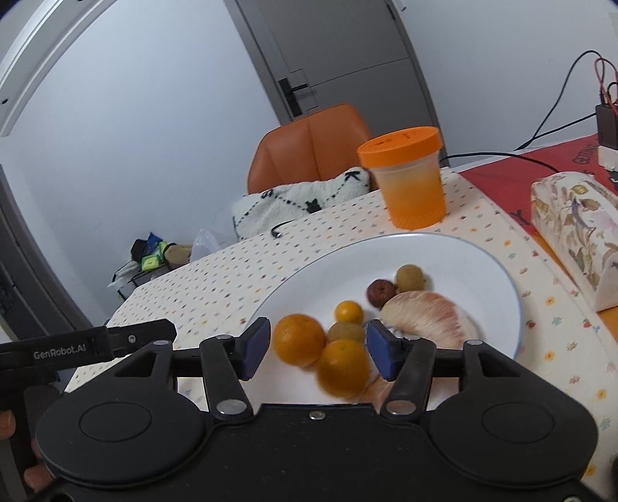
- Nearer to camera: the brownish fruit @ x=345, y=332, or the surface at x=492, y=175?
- The brownish fruit @ x=345, y=332
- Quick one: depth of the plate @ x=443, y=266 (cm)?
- 22.4 centimetres
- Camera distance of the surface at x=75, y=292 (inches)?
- 83.7 inches
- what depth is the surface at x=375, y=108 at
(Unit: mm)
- 1491 millimetres
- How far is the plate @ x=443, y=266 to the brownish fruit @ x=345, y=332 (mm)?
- 98 millimetres
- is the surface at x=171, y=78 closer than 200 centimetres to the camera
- Yes
